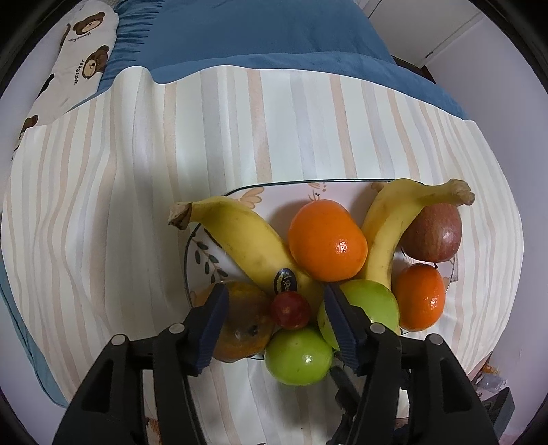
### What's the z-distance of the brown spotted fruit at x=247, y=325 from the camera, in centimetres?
Roughly 12.4 cm from the viewpoint.

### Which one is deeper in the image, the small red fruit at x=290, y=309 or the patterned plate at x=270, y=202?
I'd go with the patterned plate.

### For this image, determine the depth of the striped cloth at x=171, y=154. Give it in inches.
I'd estimate 5.9 in.

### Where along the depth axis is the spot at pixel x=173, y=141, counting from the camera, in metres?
That's 0.149 m.

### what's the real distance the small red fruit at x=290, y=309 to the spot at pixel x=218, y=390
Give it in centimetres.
Straight line: 12.2 cm.

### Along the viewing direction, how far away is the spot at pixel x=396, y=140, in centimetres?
I'd say 18.6 cm.

